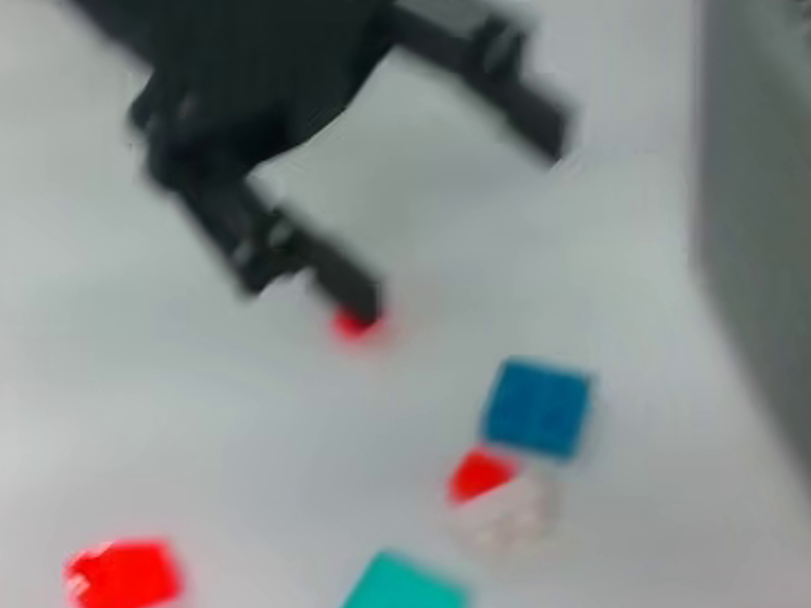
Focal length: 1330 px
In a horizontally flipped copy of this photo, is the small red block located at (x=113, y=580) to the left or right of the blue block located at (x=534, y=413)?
right
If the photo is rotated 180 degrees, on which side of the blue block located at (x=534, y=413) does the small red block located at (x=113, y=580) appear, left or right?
right
